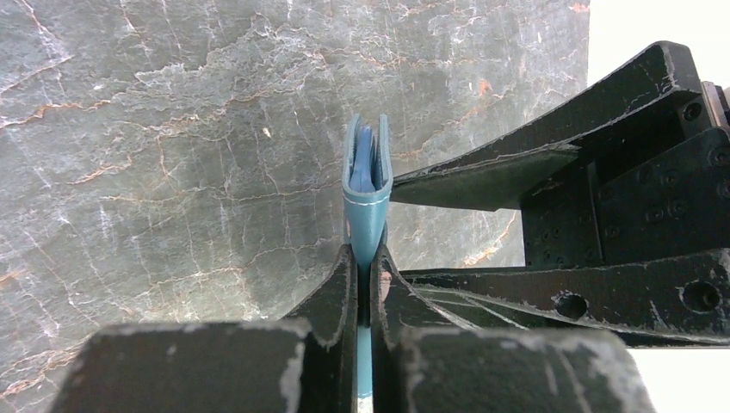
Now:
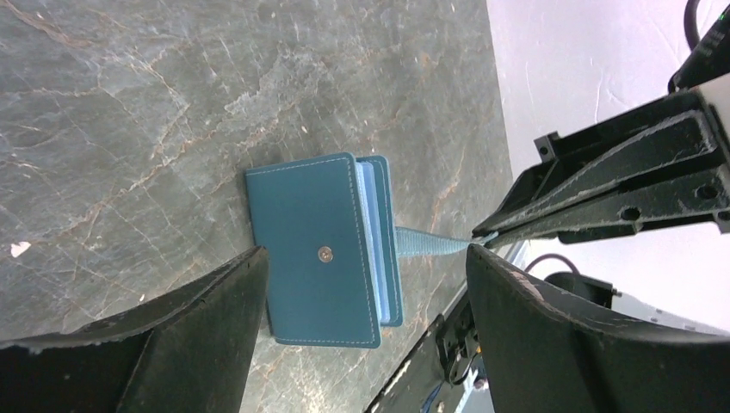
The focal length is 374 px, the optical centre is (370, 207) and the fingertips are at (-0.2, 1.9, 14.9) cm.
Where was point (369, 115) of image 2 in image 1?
[380, 137]
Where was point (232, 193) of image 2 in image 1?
[114, 191]
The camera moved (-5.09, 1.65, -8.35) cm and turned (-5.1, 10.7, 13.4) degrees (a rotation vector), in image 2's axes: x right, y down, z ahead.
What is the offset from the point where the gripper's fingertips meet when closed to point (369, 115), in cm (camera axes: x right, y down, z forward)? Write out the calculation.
Same point in image 1: (380, 137)
Lens distortion: small
Corrected for the turn = (380, 137) rotated by (5.1, -10.7, -13.4) degrees = (288, 108)
Parallax in x = 288 − 369 = -81 px
Pixels from centre = 288 − 370 = -82 px
Depth = (focal length × move right − pixels from centre × move ahead) ÷ parallax = (374 × (-5.09) − (-82) × (-8.35)) ÷ (-81) = (-1903.66 − 684.7) ÷ (-81) = -2588.36 ÷ (-81) = 32.0 cm
Right of the camera = (x − centre x) × depth ÷ focal length = (369 − 370) × 32.0 ÷ 374 = -0.1 cm
Down from the camera = (y − centre y) × depth ÷ focal length = (115 − 207) × 32.0 ÷ 374 = -7.9 cm
From the fingertips = (right, down, depth) − fingertips = (-0.1, -7.9, 32.0) − (-0.2, 1.9, 14.9) = (0.1, -9.8, 17.1) cm
Between the fingers? no
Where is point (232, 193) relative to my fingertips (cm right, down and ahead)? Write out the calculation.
Same point in image 1: (114, 191)
Lens distortion: small
Corrected for the turn = (114, 191) rotated by (5.1, -10.7, -13.4) degrees = (-5, 231)
Parallax in x = -5 − 232 = -237 px
Pixels from centre = -5 − 370 = -375 px
Depth = (focal length × move right − pixels from centre × move ahead) ÷ parallax = (374 × (-5.09) − (-375) × (-8.35)) ÷ (-237) = (-1903.66 − 3131.25) ÷ (-237) = -5034.91 ÷ (-237) = 21.2 cm
Right of the camera = (x − centre x) × depth ÷ focal length = (232 − 370) × 21.2 ÷ 374 = -7.8 cm
Down from the camera = (y − centre y) × depth ÷ focal length = (193 − 207) × 21.2 ÷ 374 = -0.8 cm
From the fingertips = (right, down, depth) − fingertips = (-7.8, -0.8, 21.2) − (-0.2, 1.9, 14.9) = (-7.6, -2.7, 6.3) cm
Between the fingers? no
